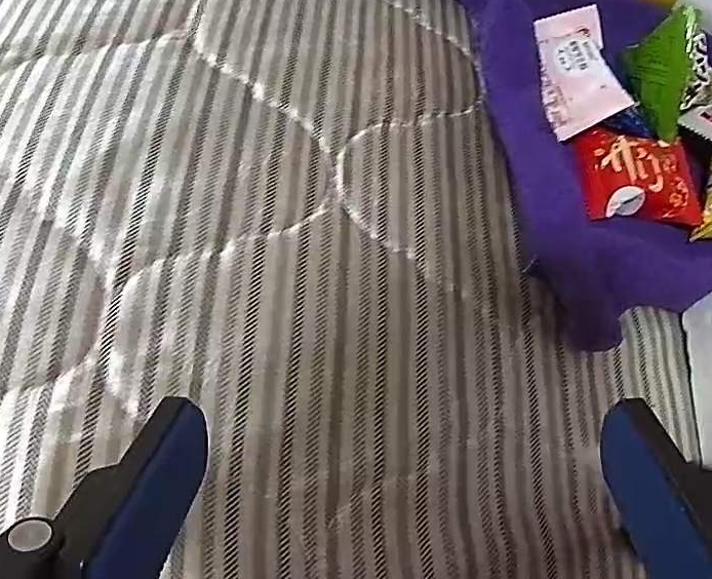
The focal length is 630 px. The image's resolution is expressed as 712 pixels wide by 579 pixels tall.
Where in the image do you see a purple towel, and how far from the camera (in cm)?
(528, 106), 25.2 cm

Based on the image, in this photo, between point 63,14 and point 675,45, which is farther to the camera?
point 675,45

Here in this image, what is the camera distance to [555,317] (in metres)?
0.256

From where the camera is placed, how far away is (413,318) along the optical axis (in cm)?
23.5

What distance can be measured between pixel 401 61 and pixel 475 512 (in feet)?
0.684

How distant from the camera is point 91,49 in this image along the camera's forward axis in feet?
0.780

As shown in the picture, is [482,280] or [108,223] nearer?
[108,223]

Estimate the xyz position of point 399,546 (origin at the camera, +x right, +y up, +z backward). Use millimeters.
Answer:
(13, -84, -195)

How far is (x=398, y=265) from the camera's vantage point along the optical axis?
0.243 metres

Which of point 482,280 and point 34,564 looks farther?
point 482,280

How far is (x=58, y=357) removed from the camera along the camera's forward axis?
185 millimetres

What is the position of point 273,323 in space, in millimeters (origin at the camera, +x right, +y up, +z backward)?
(-28, -12, -215)

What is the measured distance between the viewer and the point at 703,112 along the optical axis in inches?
12.30

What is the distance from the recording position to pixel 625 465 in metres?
0.099

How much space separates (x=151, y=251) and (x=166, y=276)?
0.43 inches

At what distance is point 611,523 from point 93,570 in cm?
20.8

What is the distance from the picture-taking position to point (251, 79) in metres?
0.260

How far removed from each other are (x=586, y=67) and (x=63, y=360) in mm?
267
